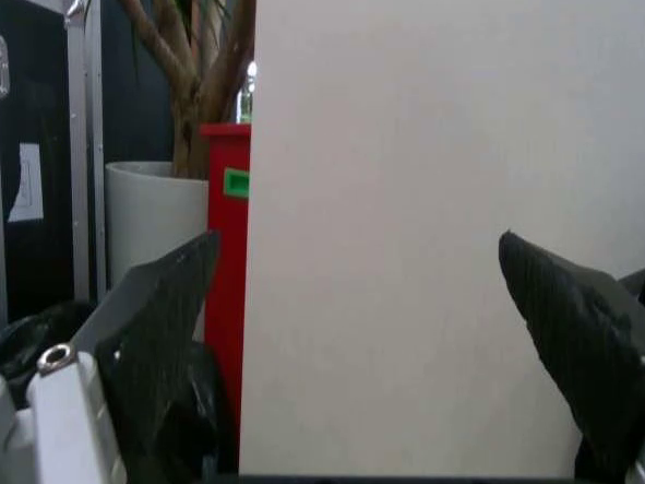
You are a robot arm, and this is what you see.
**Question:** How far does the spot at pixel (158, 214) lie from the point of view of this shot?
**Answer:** Approx. 77 cm.

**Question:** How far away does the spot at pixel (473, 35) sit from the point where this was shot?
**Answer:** Approx. 41 cm.

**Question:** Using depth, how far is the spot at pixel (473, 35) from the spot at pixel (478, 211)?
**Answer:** Approx. 16 cm.

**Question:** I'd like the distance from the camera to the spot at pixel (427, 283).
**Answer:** Approx. 45 cm.

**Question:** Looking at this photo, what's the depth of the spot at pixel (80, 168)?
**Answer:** Approx. 72 cm.

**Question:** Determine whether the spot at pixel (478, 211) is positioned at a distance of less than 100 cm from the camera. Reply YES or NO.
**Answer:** YES.

